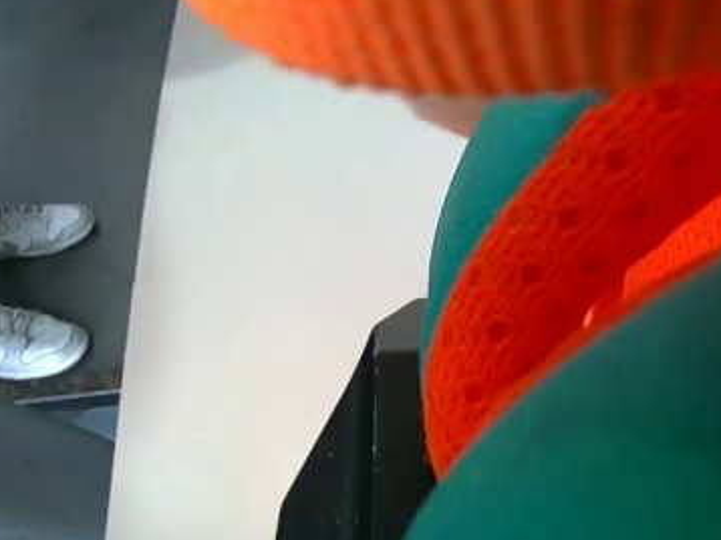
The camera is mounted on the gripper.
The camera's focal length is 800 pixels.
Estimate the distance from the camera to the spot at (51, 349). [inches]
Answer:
About 44.0 in from the camera.
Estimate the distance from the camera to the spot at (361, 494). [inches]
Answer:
About 2.7 in from the camera.
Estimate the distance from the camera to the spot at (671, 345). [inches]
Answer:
About 2.6 in from the camera.
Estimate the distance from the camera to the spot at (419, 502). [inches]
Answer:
About 2.7 in from the camera.
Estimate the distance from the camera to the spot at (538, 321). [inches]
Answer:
About 2.7 in from the camera.
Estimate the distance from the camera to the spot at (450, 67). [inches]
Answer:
About 2.4 in from the camera.
